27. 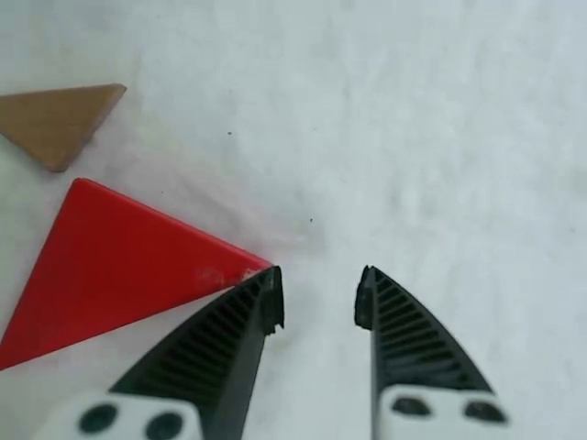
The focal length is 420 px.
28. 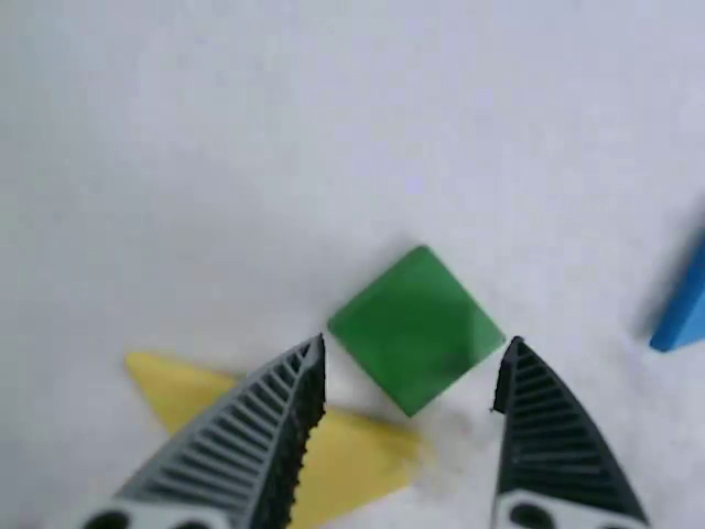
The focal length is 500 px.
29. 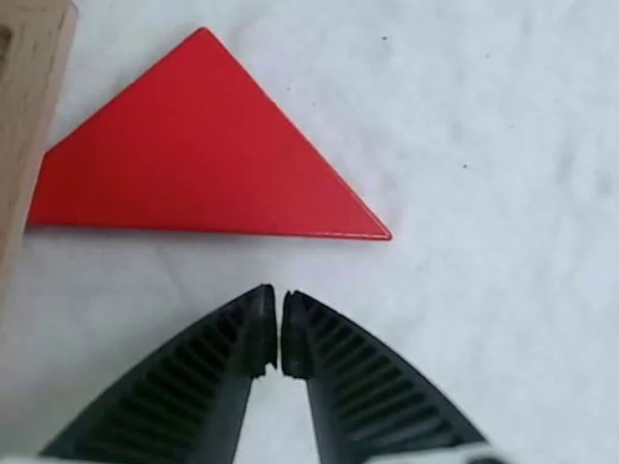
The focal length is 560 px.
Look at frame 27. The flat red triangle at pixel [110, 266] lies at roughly 0.140m from the camera.
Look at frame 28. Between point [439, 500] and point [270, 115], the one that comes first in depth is point [270, 115].
